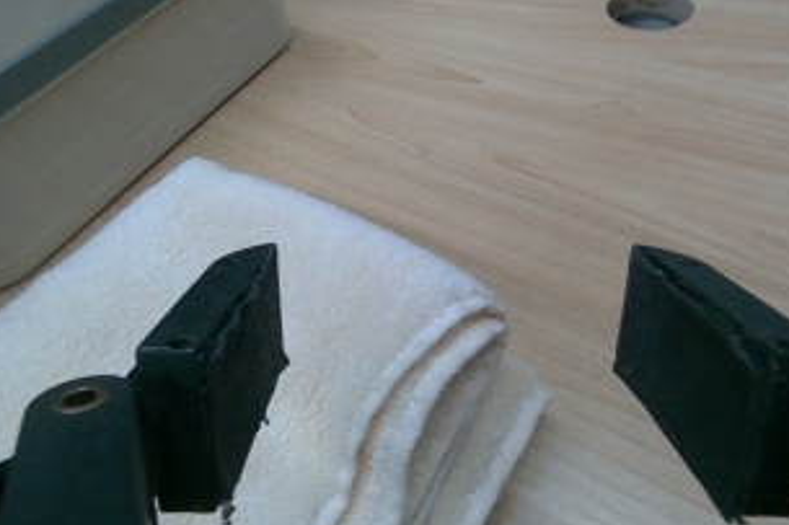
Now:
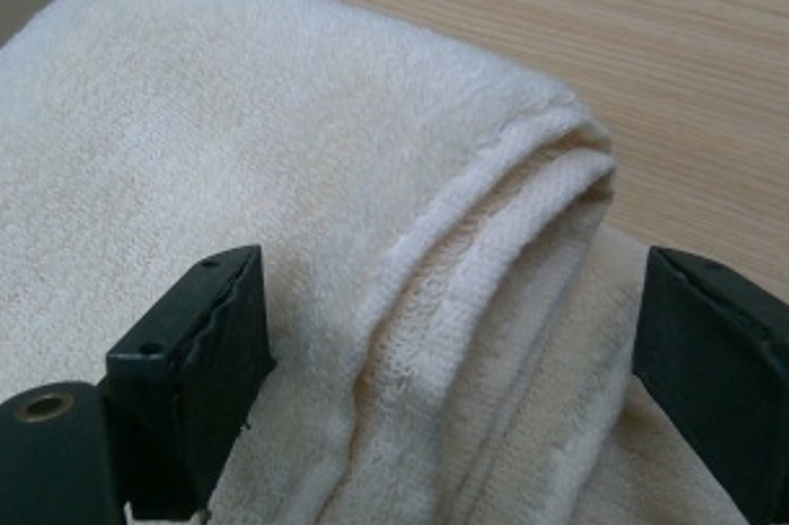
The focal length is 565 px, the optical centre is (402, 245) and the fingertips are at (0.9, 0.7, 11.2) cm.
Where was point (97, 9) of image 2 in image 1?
[191, 203]
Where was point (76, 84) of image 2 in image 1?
[176, 253]
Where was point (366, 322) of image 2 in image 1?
[369, 412]
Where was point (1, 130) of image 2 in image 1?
[129, 284]
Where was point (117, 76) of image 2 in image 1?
[202, 249]
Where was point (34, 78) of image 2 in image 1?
[149, 248]
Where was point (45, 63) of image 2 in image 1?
[156, 238]
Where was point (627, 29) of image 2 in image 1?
[533, 214]
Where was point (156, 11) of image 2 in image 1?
[232, 210]
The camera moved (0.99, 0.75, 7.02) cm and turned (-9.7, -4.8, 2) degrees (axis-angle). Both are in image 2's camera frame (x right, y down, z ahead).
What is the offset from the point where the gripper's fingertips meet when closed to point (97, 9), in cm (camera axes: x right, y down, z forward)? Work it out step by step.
In image 1: (191, 203)
Lens distortion: small
With the camera's turn undone = (191, 203) rotated by (9.7, 4.8, -2) degrees = (236, 114)
Parallax in x = 236 - 97 = 139 px
Pixels from centre = 236 - 402 = -166 px
Depth = (focal length * move right - pixels from centre * move ahead) / parallax = (565 * 0.99 - (-166) * 7.02) / 139 = (559.35 - (-1165.32)) / 139 = 1724.67 / 139 = 12.4 cm
Right of the camera = (x - centre x) * depth / focal length = (97 - 402) * 12.4 / 565 = -6.7 cm
Down from the camera = (y - centre y) * depth / focal length = (9 - 245) * 12.4 / 565 = -5.2 cm
From the fingertips = (right, down, depth) - fingertips = (-6.7, -5.2, 12.4) - (0.9, 0.7, 11.2) = (-7.6, -5.9, 1.2) cm
Between the fingers? no
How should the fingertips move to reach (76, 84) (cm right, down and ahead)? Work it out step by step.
In image 1: (176, 253)
Lens distortion: small
With the camera's turn undone = (176, 253) rotated by (9.7, 4.8, -2) degrees = (226, 165)
Parallax in x = 226 - 76 = 150 px
Pixels from centre = 226 - 402 = -176 px
Depth = (focal length * move right - pixels from centre * move ahead) / parallax = (565 * 0.99 - (-176) * 7.02) / 150 = (559.35 - (-1235.52)) / 150 = 1794.87 / 150 = 12.0 cm
Right of the camera = (x - centre x) * depth / focal length = (76 - 402) * 12.0 / 565 = -6.9 cm
Down from the camera = (y - centre y) * depth / focal length = (84 - 245) * 12.0 / 565 = -3.4 cm
From the fingertips = (right, down, depth) - fingertips = (-6.9, -3.4, 12.0) - (0.9, 0.7, 11.2) = (-7.8, -4.1, 0.8) cm
Between the fingers? no
